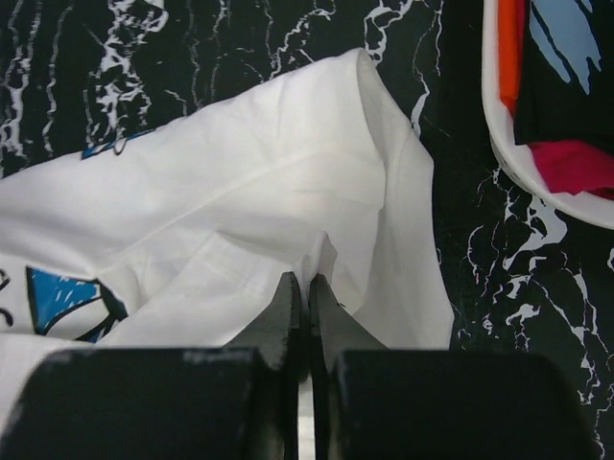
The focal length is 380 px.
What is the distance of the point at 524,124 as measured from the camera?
0.530 feet

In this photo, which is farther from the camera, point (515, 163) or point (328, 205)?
point (328, 205)

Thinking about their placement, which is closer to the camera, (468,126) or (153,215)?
(468,126)

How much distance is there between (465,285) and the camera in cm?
25.9

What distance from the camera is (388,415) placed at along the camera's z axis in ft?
0.101

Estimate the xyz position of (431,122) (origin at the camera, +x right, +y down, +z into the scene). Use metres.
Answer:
(0.087, -0.081, 0.270)

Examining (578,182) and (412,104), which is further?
(412,104)

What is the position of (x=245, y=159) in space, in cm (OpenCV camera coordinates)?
(-4.9, -5.6, 28.0)

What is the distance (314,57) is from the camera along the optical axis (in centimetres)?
29.0

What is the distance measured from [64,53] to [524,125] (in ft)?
1.231

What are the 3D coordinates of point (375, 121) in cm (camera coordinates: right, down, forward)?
(4.3, -7.5, 25.1)

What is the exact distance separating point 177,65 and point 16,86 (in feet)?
0.526

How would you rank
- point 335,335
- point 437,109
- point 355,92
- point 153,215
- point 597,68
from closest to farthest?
point 335,335 → point 597,68 → point 355,92 → point 437,109 → point 153,215

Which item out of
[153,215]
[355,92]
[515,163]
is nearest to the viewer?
[515,163]

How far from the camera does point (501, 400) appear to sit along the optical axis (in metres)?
0.031

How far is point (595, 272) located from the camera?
0.802 ft

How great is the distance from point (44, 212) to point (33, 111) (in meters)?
0.098

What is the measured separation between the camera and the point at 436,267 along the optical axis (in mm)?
251

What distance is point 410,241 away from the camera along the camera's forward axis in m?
0.250

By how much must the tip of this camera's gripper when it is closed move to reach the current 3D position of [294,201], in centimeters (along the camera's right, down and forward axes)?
(-1.0, -4.2, 11.5)

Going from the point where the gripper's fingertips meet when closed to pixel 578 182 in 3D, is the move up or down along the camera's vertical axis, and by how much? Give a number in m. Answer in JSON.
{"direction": "up", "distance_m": 0.042}

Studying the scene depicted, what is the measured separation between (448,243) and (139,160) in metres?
0.248

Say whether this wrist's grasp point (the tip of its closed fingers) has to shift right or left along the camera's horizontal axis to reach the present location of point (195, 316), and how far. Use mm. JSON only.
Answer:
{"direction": "left", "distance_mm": 67}

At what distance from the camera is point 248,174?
279 mm

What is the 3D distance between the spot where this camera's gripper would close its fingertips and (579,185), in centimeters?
12.4

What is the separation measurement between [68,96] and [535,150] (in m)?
0.365

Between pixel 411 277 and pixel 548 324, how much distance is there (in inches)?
3.82
